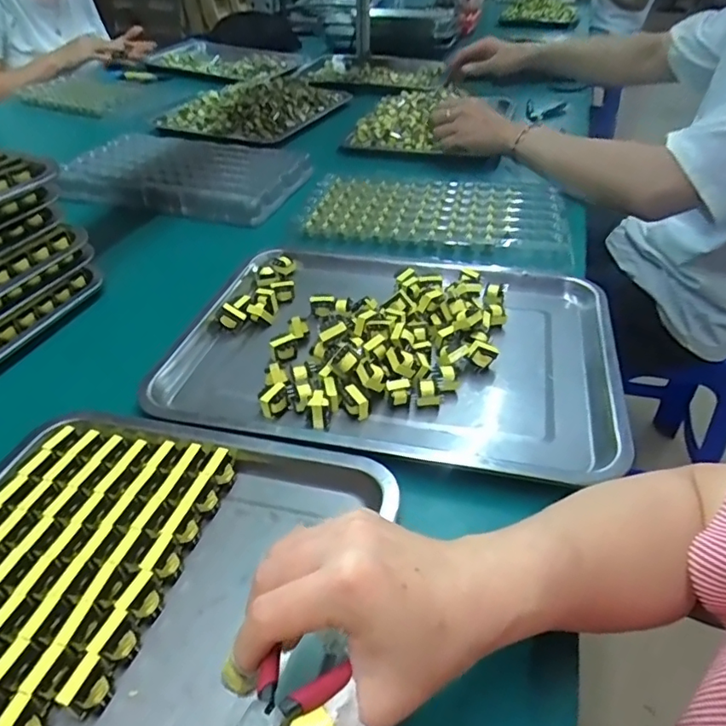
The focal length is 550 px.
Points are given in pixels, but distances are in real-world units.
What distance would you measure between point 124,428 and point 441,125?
0.662 metres

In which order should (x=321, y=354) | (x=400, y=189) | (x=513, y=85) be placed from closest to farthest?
(x=321, y=354) → (x=400, y=189) → (x=513, y=85)

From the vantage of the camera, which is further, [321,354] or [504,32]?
[504,32]

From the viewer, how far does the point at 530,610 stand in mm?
241

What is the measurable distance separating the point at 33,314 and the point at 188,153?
40.7 centimetres

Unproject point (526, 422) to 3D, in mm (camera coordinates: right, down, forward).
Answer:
(131, 48, 440)

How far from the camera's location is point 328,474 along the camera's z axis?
0.393m

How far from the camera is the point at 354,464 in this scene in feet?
1.270

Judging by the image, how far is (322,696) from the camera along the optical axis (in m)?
0.216

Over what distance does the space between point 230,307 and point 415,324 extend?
0.600 ft

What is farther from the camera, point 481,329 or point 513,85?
point 513,85

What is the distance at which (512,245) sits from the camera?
636mm

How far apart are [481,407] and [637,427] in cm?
119.7

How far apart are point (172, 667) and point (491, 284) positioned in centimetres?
43.9

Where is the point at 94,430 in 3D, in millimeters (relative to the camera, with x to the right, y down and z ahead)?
(-204, 51, 415)

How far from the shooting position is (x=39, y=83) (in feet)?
4.099

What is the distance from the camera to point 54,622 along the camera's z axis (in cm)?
30.8

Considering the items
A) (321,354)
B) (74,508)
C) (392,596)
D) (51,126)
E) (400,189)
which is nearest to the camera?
(392,596)

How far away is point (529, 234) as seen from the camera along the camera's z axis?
0.672 metres

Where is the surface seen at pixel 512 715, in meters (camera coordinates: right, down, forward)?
(0.075, 0.177, 0.275)

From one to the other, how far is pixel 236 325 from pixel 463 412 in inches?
9.53

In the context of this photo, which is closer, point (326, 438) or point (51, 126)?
point (326, 438)

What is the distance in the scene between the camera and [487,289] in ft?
1.858
